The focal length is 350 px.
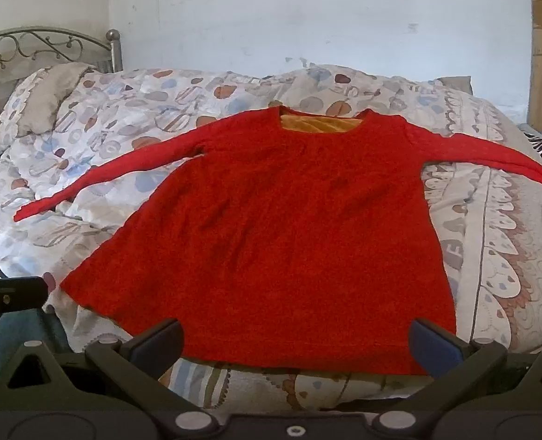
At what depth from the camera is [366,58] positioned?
4.995ft

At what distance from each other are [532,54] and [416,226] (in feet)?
5.338

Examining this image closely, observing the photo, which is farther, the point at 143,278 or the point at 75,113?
the point at 75,113

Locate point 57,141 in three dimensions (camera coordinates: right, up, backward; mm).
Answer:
(-646, 241, -888)

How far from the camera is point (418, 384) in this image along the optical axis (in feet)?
0.666

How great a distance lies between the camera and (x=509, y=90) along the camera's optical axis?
1.317 m

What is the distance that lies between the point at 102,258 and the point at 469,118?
0.770 m

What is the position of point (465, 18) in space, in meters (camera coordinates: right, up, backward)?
(0.889, 0.971, -1.252)

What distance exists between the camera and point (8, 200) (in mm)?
633

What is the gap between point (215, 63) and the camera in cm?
177.6

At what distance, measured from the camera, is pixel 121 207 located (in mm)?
507

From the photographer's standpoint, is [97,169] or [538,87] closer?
[97,169]

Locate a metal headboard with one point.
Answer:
(13,51)

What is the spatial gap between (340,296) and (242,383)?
0.312 feet

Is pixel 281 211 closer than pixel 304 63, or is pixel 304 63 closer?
pixel 281 211

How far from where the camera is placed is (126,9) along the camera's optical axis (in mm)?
1767

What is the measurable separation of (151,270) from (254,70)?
1.640 meters

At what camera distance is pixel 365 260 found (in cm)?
27.1
